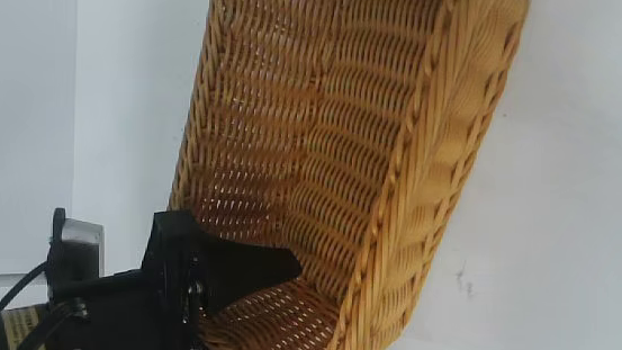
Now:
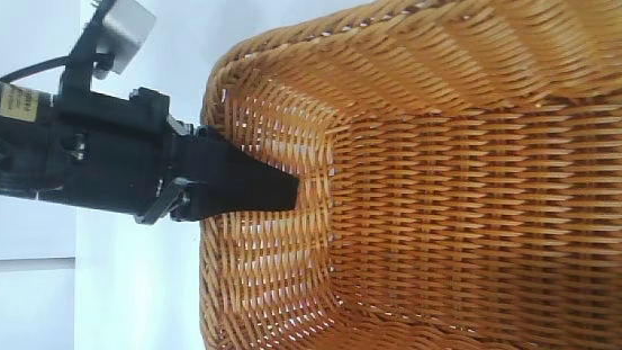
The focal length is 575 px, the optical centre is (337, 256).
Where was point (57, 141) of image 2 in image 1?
moved
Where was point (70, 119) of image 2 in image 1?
moved
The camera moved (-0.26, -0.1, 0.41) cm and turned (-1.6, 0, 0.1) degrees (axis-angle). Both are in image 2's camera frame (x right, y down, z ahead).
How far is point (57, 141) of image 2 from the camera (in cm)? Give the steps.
Match in image 1: it moved, so can't triangulate
Depth by eye ~ 25.6 cm
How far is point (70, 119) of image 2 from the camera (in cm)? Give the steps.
Match in image 1: it moved, so can't triangulate
Depth by eye ~ 25.9 cm
